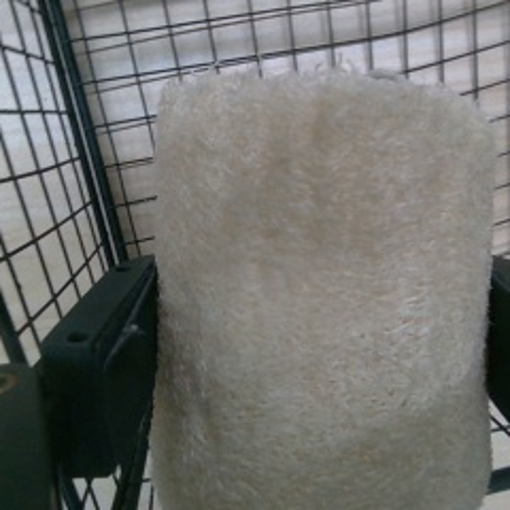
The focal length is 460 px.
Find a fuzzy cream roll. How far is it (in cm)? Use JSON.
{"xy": [324, 166], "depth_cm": 6.9}
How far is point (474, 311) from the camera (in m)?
0.079
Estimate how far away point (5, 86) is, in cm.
14.2
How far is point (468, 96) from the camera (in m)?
0.165
